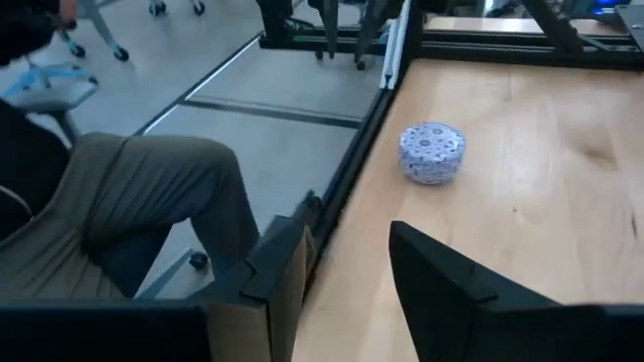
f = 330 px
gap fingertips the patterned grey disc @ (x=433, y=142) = 8.9 inches
